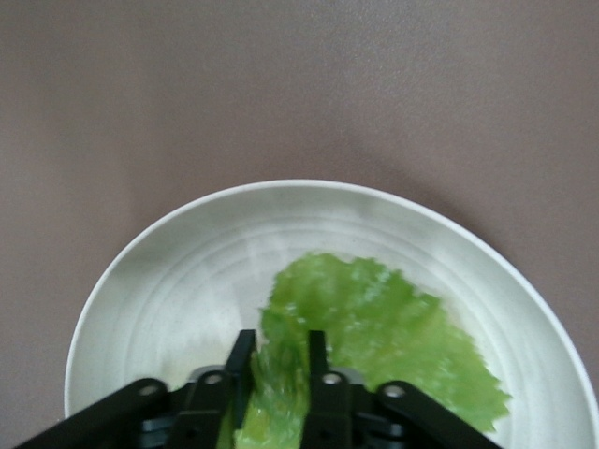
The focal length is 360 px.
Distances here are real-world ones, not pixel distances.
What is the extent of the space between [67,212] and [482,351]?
0.215 metres

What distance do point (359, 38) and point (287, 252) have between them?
9.8cm

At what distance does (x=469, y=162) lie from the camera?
0.508ft

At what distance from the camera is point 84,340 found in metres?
0.165

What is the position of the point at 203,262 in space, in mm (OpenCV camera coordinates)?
(-45, 16, 166)

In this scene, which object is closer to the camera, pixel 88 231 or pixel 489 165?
pixel 489 165

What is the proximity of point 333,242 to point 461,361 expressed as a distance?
0.234 ft

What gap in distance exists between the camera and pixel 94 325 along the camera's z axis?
16.4 centimetres

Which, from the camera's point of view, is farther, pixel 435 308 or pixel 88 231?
pixel 88 231

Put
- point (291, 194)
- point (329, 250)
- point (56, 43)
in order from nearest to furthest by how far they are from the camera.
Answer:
point (291, 194), point (329, 250), point (56, 43)

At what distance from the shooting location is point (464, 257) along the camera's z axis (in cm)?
13.7

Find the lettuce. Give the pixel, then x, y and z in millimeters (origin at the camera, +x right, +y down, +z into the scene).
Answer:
(374,327), at (30, 41, 149)

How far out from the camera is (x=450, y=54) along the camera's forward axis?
15.1 centimetres

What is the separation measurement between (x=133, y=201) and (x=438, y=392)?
168mm

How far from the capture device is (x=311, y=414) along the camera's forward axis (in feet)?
0.305

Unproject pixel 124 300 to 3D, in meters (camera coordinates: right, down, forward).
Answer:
(-0.082, 0.033, 0.166)

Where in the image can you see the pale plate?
(168, 271)

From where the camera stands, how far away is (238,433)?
145 mm

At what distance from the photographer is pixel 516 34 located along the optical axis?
14.5cm
